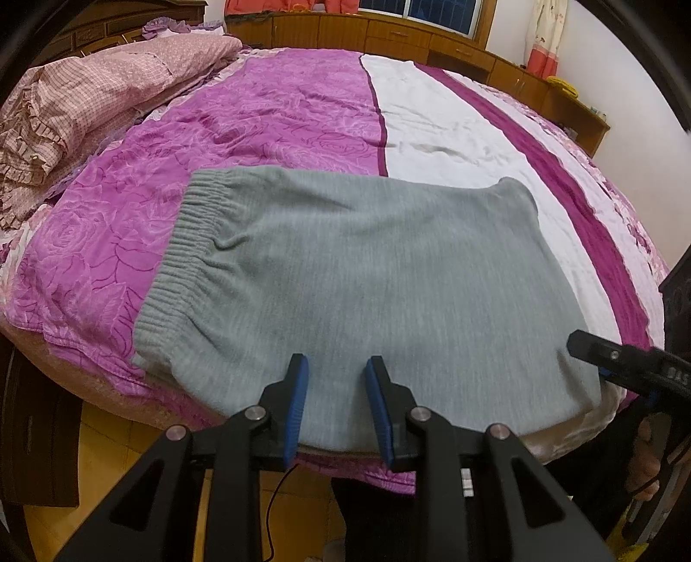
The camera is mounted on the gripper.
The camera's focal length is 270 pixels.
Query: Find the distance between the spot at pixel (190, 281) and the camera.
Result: 117 mm
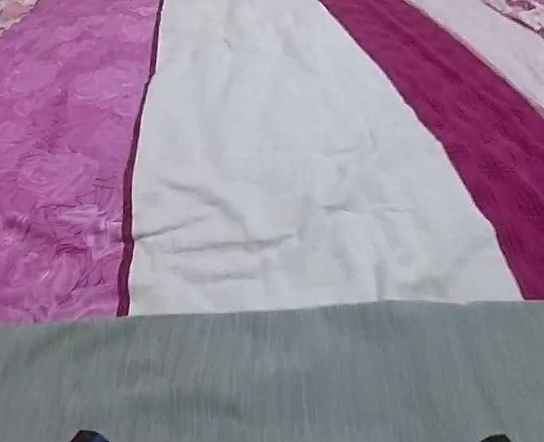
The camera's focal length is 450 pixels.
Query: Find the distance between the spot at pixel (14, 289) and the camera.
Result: 304 mm
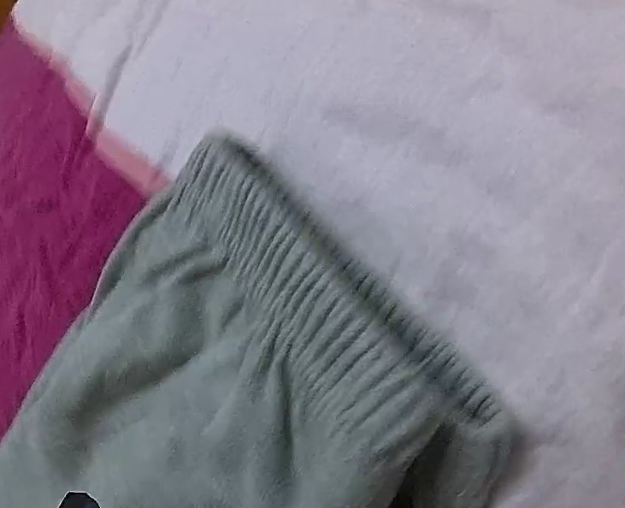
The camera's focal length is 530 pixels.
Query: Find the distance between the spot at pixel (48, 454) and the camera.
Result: 158 mm
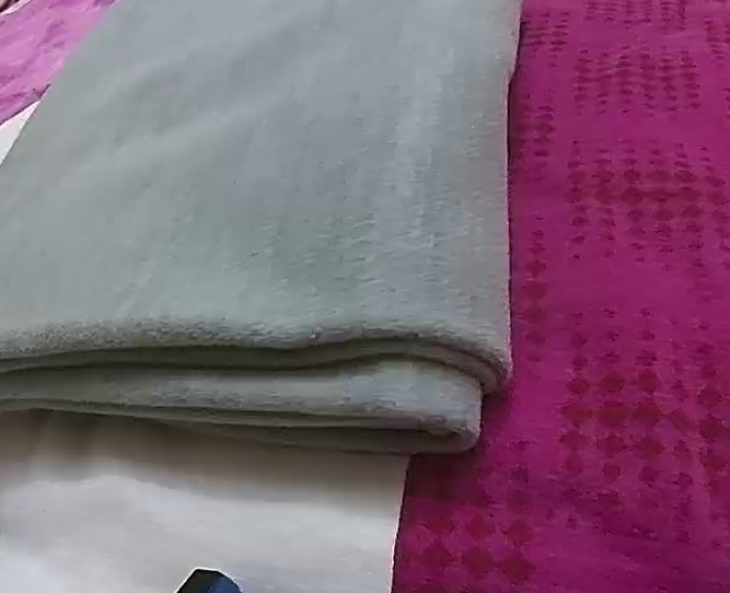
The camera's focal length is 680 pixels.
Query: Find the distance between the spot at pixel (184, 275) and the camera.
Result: 120 mm
